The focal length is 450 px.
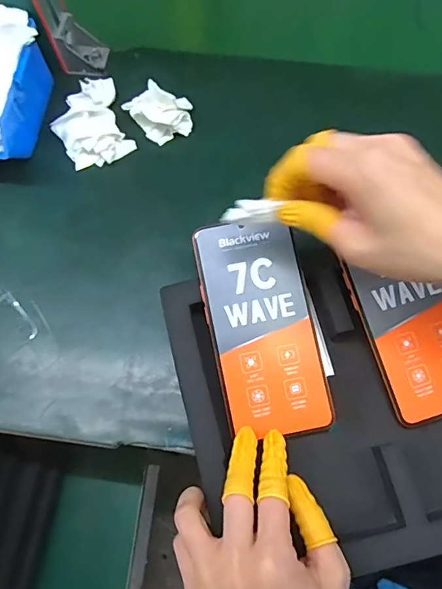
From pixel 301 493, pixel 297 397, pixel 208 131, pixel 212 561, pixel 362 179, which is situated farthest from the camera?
pixel 208 131

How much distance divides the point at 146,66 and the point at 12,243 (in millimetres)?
214

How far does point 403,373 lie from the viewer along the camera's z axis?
0.327 metres

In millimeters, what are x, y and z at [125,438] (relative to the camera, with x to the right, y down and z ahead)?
(-72, 109, 342)

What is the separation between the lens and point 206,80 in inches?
17.29

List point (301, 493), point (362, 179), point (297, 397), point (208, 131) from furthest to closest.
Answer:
point (208, 131)
point (297, 397)
point (301, 493)
point (362, 179)

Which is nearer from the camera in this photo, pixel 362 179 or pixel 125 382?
pixel 362 179

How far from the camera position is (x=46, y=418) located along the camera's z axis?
1.129 ft

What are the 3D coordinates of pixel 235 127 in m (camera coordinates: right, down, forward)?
(0.014, -0.162, 0.439)

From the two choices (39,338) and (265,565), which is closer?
(265,565)

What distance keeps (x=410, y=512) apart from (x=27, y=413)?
281mm

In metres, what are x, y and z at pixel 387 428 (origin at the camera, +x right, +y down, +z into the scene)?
(0.121, 0.097, 0.329)

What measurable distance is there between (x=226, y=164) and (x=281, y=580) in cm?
33.7

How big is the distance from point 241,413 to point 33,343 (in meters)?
0.180

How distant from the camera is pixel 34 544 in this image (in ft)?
1.640

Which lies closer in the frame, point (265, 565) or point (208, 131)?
point (265, 565)

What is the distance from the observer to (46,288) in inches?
15.24

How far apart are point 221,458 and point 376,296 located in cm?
16.2

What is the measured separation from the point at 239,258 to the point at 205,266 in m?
0.026

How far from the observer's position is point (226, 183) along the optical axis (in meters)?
0.427

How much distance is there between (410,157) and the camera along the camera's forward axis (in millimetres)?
241

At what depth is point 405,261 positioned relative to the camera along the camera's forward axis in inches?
9.43

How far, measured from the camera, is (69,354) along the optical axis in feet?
1.203
